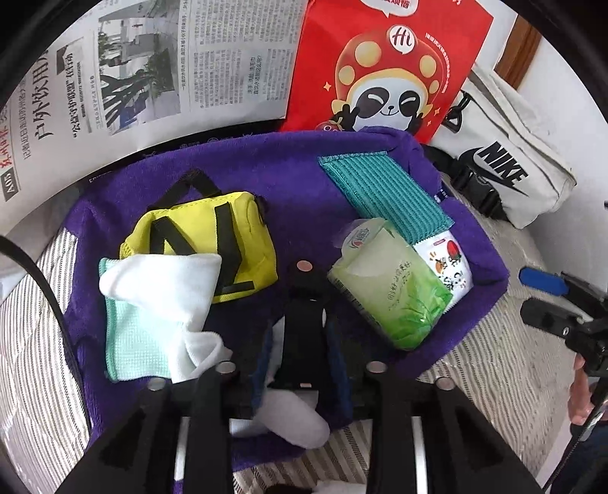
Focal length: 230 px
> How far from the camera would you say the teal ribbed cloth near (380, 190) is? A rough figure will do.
Close to 19 centimeters.
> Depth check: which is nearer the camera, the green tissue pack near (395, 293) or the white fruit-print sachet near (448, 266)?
The green tissue pack is the nearer one.
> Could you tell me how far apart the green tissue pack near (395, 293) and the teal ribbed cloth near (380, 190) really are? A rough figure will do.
Looks like 10 centimeters.
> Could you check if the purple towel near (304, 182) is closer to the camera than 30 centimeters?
yep
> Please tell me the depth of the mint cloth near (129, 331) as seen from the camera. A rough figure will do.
Looks like 10 centimeters.
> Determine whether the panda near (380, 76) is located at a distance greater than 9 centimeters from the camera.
yep
